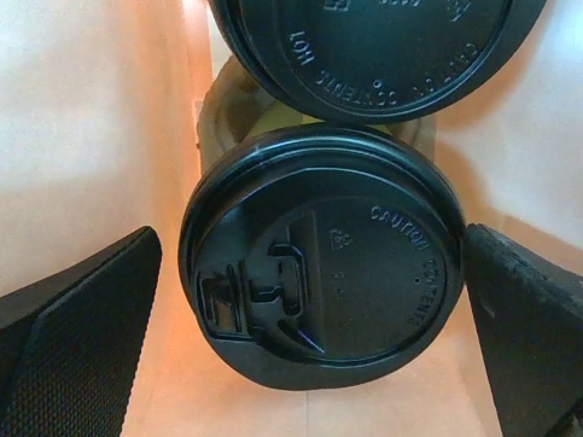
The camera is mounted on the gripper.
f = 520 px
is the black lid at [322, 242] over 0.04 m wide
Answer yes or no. yes
